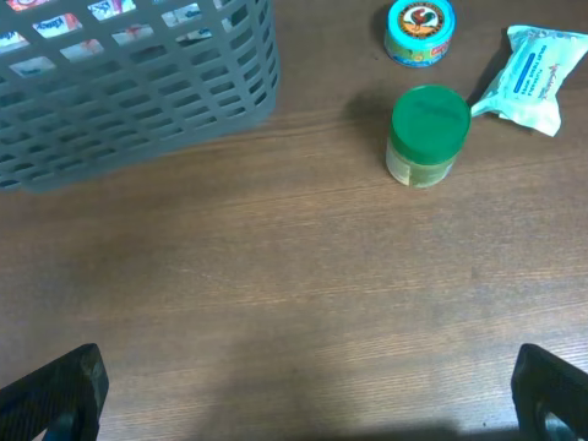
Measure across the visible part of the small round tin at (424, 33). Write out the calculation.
True size ≈ 7.0 cm
Endpoints: (386, 33), (452, 33)
Size in the image = 452 − 386 = 66 px
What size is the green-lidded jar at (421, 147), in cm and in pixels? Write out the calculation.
True size ≈ 9.7 cm
Endpoints: (409, 185), (442, 87)
Size in the image = √((442 − 409)² + (185 − 87)²) = 103 px
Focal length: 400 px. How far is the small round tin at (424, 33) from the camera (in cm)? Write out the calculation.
Distance = focal length × true size / size in the image = 400 × 7.0 / 66 = 42.4 cm
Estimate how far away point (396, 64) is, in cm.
45.4
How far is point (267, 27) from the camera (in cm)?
32.6
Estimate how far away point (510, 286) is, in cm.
37.0
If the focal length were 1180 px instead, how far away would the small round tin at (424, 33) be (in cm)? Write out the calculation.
Distance = focal length × true size / size in the image = 1180 × 7.0 / 66 = 125.2 cm
